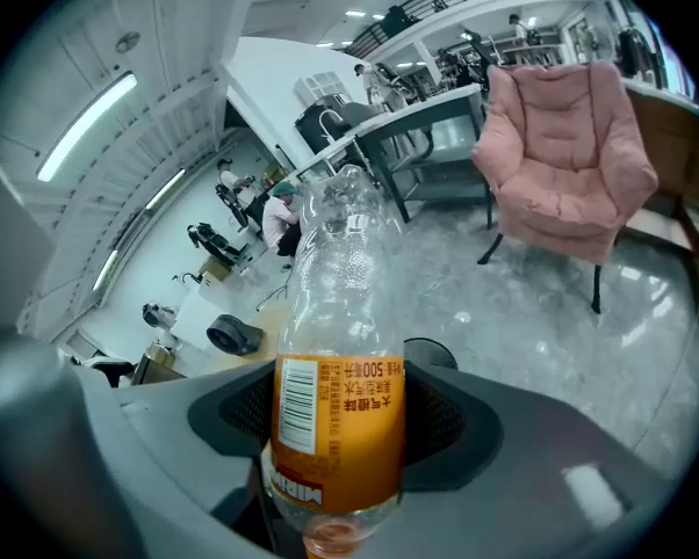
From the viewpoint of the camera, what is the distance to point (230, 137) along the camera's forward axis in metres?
3.29

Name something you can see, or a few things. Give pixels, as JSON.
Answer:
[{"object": "clear plastic bottle", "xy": [337, 333]}]

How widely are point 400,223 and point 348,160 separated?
101.0 centimetres

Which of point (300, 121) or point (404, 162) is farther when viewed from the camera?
point (300, 121)

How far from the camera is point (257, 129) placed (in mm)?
2117

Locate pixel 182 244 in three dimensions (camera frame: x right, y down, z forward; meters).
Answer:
(-4.462, -0.935, 3.577)

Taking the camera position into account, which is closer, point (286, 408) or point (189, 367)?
point (286, 408)

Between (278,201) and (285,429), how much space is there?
1.86 m

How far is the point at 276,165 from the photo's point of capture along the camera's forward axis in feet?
9.11

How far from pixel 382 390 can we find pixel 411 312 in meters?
0.87

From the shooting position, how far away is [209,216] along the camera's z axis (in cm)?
385.0

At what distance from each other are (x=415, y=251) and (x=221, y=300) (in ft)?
8.99

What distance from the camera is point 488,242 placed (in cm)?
84.1

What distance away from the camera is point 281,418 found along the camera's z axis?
0.06 meters

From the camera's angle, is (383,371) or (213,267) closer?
(383,371)

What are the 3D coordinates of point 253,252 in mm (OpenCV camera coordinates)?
(-2221, -630, 3746)

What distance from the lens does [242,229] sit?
434.3 centimetres

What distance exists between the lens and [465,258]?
34.62 inches
